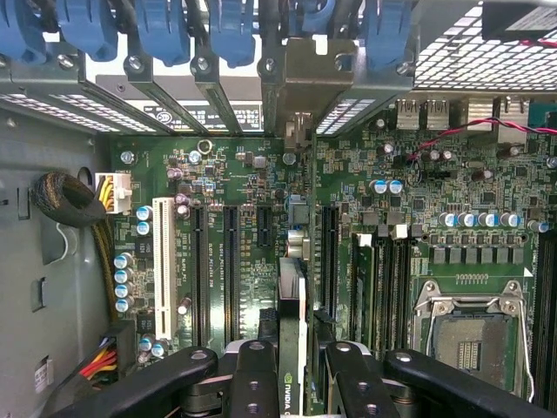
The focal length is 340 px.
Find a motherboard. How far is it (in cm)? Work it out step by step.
Position in the image: (414, 244)
Opposite edges: (115, 226), (538, 260)
Span in pixels = √((538 − 115)² + (260 − 226)²) = 424 px
True span ≈ 27.4 cm
Distance = focal length × true span / span in pixels = 340 × 27.4 / 424 = 22.0 cm
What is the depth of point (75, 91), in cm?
11.2
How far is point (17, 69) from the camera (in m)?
0.101
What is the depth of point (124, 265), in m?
0.210
